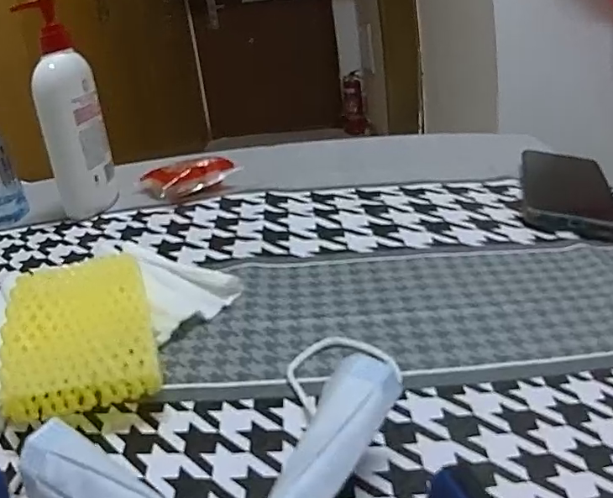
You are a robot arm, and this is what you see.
Operator: Not the pixel distance, the real one: how far is the spot at pixel x=377, y=128 from the spot at pixel x=523, y=138? A rough figure will do.
Robot: 288 centimeters
Operator: I'd like the distance from the camera to the spot at pixel x=3, y=490. A rough figure will do.
Robot: 9 centimeters
Operator: For my depth test, please say which of the spot at pixel x=151, y=407 and the spot at pixel x=523, y=138 is the farther object.
Robot: the spot at pixel x=523, y=138
Operator: Distance from camera to the spot at pixel x=60, y=73 minus distance to the spot at pixel x=98, y=359: what is it? A rough figure will do.
Robot: 18 centimeters
